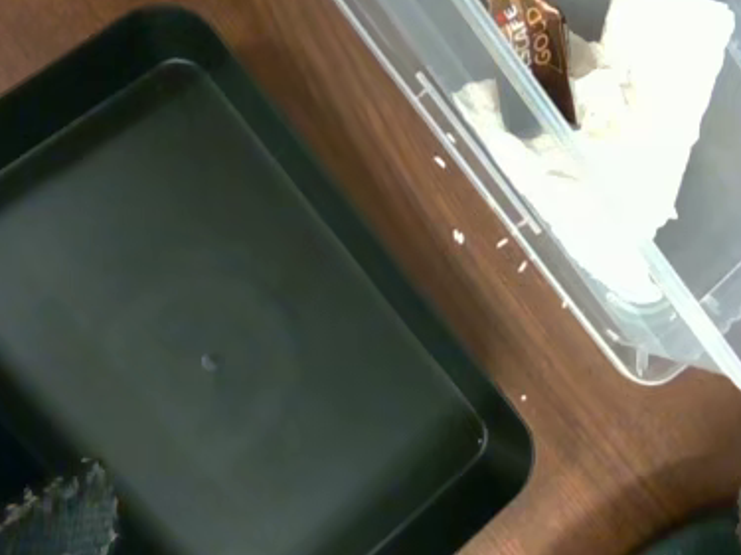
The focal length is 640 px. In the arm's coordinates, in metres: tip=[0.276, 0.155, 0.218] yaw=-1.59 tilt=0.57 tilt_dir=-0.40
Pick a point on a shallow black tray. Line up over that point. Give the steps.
Shallow black tray: at (107, 289)
Going straight down, the gripper lands at: (321, 363)
Error right in the image ≈ -0.100 m
Error up in the image ≈ 0.035 m
Image right, in the arm's axes = (cos(yaw), sin(yaw)) = (cos(-1.59), sin(-1.59)) = (-0.019, -1.000)
Image up, in the arm's axes = (-sin(yaw), cos(yaw)) = (1.000, -0.019)
Move = error right × image right + error up × image up = -0.100 × (-0.019, -1.000) + 0.035 × (1.000, -0.019) = (0.037, 0.099) m
Goal = tip + move = (0.276, 0.155) + (0.037, 0.099) = (0.313, 0.254) m
Length of the move = √(0.037² + 0.099²) = 0.106 m
Lined up before moving (within 0.02 m)? 0.106 ≥ 0.02, so no
